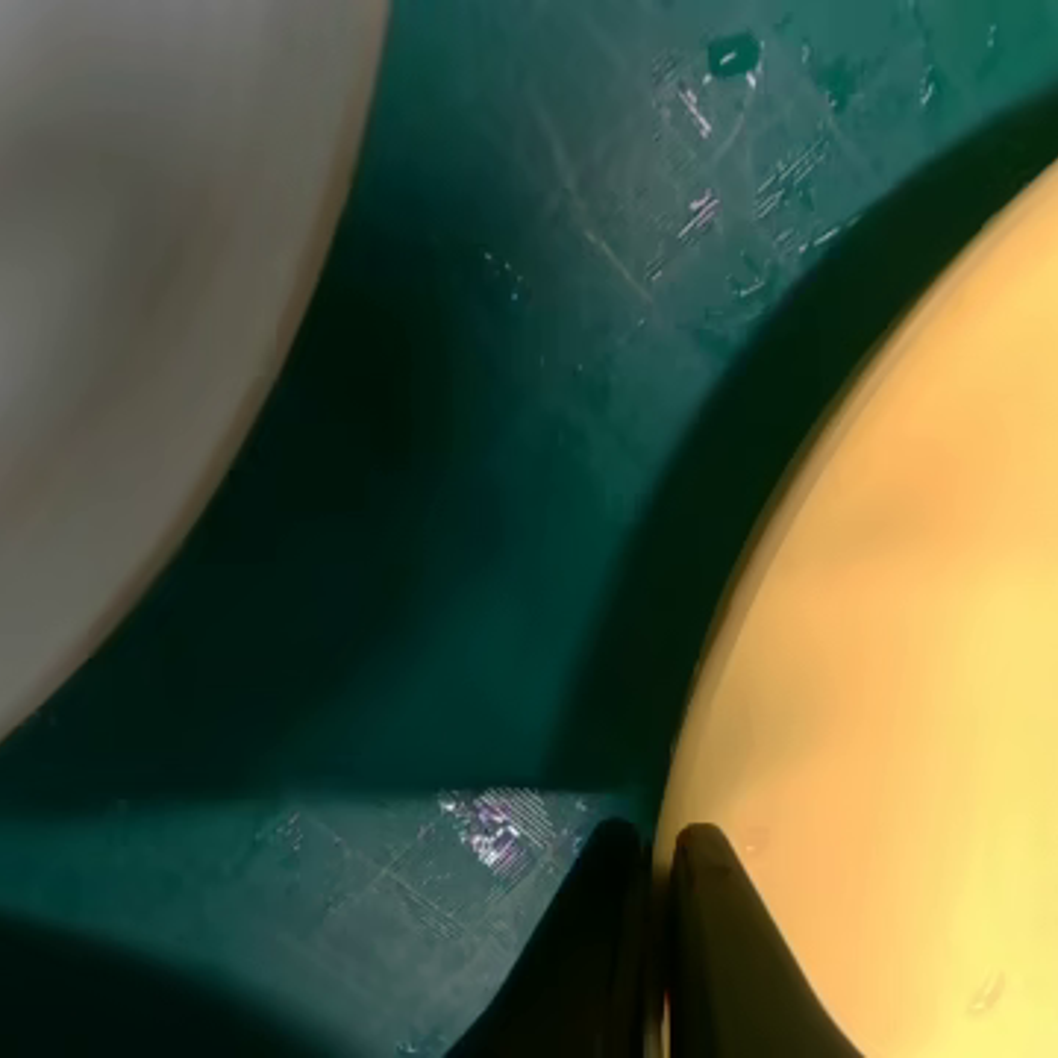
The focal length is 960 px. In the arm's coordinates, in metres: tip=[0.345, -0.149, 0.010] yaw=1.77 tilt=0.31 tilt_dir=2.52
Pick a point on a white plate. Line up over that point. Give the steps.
White plate: pixel (10, 312)
Going straight down, the gripper lands at: (622, 799)
Offset right in the image ≈ -0.052 m
Offset up in the image ≈ 0.054 m
Image right, in the arm's axes = (cos(yaw), sin(yaw)) = (cos(1.77), sin(1.77)) = (-0.198, 0.980)
Image up, in the arm's axes = (-sin(yaw), cos(yaw)) = (-0.980, -0.198)
Move = offset right × image right + offset up × image up = -0.052 × (-0.198, 0.980) + 0.054 × (-0.980, -0.198) = (-0.043, -0.062) m
Target = tip + move = (0.345, -0.149) + (-0.043, -0.062) = (0.302, -0.211) m
Distance to move = √((-0.043)² + (-0.062)²) = 0.075 m
Lined up already (within 0.02 m)? 0.075 ≥ 0.02, so no
